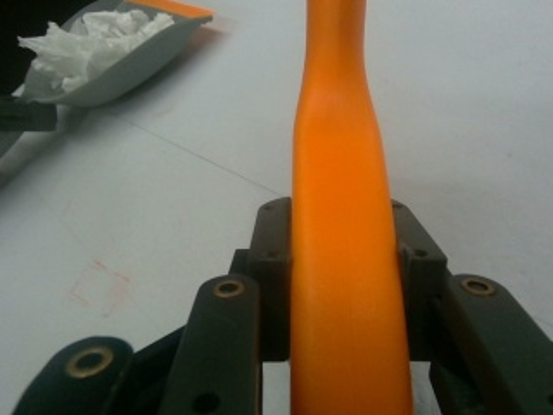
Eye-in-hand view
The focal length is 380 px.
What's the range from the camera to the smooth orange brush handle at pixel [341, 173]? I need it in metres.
0.089 m
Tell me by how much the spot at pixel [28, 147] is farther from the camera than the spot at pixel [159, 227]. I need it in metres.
0.142 m
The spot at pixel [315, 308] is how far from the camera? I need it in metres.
0.073 m
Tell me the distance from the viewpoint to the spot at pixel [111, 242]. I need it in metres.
0.247 m
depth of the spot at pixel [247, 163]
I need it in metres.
0.226 m
